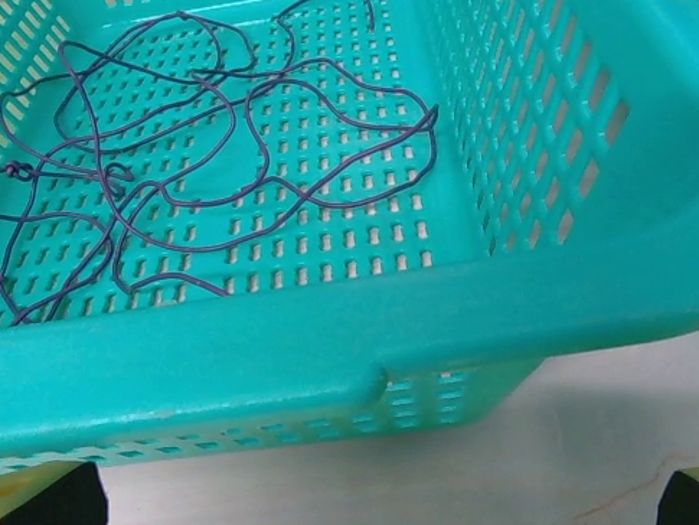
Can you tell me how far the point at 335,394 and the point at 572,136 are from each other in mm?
88

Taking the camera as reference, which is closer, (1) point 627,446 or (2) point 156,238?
(1) point 627,446

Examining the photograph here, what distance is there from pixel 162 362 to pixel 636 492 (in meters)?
0.131

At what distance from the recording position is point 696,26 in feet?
0.281

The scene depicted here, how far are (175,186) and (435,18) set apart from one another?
0.467 feet

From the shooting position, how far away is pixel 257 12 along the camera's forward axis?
33.5cm

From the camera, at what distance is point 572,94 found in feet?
0.394

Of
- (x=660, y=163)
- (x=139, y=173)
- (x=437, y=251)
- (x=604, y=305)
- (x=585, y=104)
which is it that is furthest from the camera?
(x=139, y=173)

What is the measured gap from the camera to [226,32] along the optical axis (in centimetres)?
32.6

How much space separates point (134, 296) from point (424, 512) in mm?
129

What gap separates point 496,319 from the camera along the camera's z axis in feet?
0.198

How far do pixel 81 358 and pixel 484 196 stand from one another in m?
0.144

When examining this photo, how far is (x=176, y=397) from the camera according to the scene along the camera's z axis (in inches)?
2.42

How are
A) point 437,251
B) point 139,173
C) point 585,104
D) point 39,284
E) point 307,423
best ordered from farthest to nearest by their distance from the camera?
1. point 139,173
2. point 39,284
3. point 437,251
4. point 307,423
5. point 585,104

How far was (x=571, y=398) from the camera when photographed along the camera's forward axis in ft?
0.521

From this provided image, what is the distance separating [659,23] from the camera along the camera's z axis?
0.090 m

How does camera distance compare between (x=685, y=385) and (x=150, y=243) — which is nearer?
(x=685, y=385)

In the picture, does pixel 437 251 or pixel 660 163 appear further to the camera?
pixel 437 251

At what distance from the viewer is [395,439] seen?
0.160 metres

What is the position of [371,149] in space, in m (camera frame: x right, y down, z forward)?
(0.009, -0.046, 0.235)

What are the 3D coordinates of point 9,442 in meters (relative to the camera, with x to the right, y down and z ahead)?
(-0.037, 0.020, 0.062)

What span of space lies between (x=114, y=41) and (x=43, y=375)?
12.46 inches

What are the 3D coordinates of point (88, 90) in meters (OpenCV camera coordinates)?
(-0.138, -0.091, 0.308)
